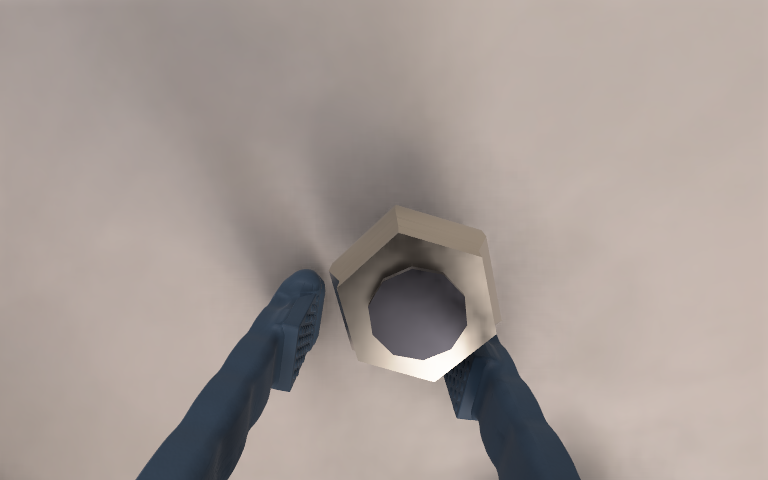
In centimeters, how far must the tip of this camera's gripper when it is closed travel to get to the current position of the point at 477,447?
8.0

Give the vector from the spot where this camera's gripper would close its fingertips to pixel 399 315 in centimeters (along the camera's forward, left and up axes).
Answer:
(-5.7, -0.5, 1.2)

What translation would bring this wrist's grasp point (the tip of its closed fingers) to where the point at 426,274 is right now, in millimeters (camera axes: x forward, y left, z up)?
(-60, -12, 24)

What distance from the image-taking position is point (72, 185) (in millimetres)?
168

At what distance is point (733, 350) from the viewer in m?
0.177

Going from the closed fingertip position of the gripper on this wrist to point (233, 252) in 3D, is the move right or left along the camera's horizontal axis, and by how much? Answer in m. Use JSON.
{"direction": "left", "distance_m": 0.061}

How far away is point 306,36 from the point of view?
14.9cm

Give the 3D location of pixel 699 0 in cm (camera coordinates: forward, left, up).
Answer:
(14.2, -10.7, 8.1)

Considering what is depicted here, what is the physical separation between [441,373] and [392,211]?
0.165ft

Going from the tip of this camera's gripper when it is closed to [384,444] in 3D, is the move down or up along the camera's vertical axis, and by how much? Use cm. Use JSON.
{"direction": "down", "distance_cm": 6.3}

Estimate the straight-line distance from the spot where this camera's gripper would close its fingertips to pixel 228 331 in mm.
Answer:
68

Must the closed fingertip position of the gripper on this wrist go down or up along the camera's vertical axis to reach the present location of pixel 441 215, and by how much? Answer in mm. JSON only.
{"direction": "up", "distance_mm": 43}

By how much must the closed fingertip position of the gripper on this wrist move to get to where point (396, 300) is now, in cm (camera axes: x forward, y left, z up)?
(-5.8, -0.4, 1.7)

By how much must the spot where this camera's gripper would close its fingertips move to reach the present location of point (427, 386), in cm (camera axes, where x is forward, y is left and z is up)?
(1.4, -2.0, -3.2)

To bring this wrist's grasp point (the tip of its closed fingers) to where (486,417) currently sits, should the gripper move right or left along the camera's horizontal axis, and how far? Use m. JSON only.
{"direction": "right", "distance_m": 0.033}

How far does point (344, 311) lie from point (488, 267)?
4.4 cm

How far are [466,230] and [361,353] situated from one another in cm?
4.8

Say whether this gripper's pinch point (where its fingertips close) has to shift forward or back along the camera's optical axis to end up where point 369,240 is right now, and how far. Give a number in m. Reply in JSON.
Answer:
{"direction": "back", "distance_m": 0.050}

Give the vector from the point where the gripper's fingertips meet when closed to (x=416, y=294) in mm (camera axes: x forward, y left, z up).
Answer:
(-59, -10, 19)

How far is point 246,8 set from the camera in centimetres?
14.8
